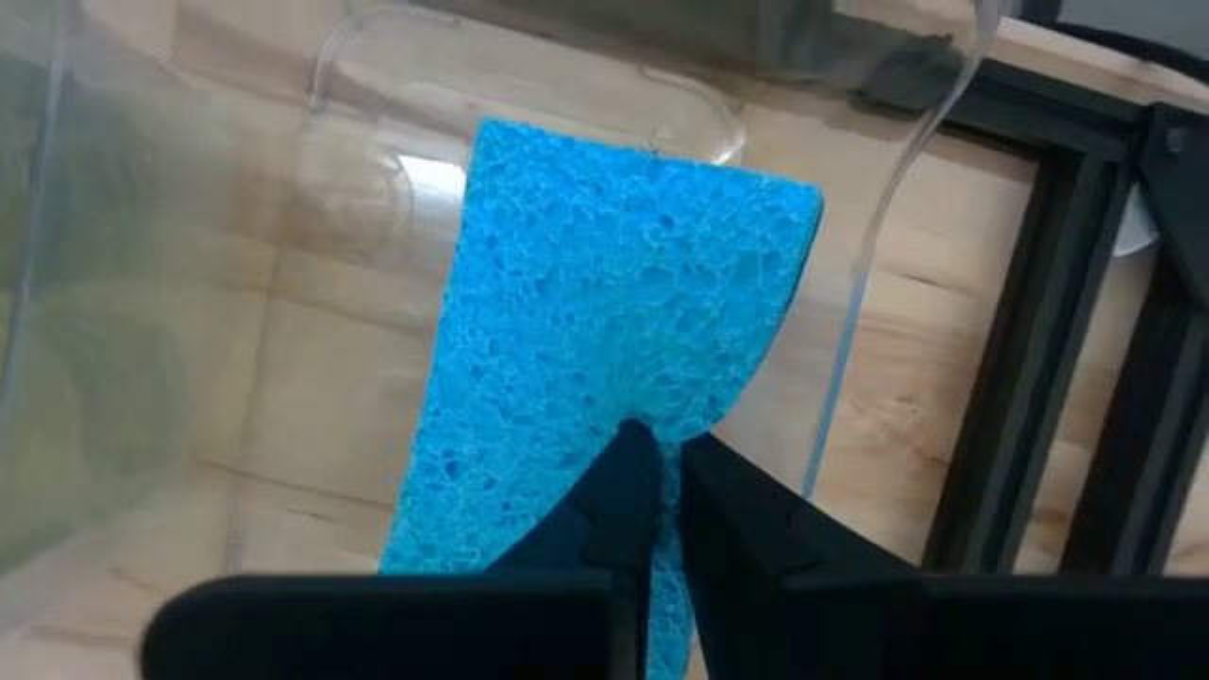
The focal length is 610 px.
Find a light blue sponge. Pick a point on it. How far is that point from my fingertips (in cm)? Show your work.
Where the fingertips would meet: pixel (662, 450), depth ~ 10.9 cm
Light blue sponge: pixel (605, 323), depth ~ 10.6 cm
Ahead = object depth - fingertip depth = 10.6 - 10.9 = -0.3 cm
Right of the fingertips ~ -1.0 cm
Down from the fingertips ~ -2.2 cm
Distance = sqrt(ahead**2 + right**2 + down**2) = sqrt((-0.3)**2 + (-1.0)**2 + (-2.2)**2) = 2.4 cm
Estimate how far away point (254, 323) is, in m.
0.21
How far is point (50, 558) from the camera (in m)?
0.23
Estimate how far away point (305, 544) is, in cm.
22.2
